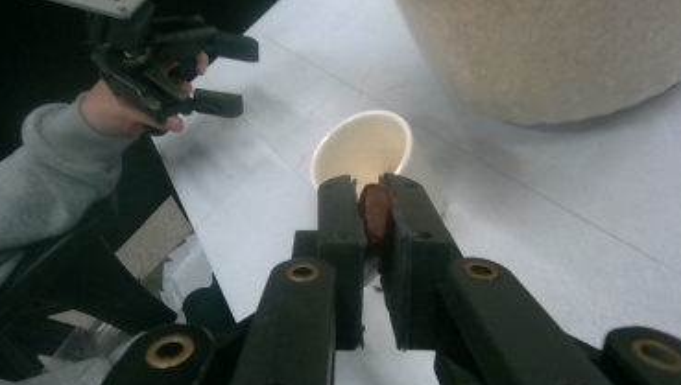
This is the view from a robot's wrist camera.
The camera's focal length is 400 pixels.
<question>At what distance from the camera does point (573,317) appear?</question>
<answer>7.7 inches</answer>
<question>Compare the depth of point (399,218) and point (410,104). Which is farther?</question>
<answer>Point (410,104)</answer>
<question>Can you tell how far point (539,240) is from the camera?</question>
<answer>8.7 inches</answer>
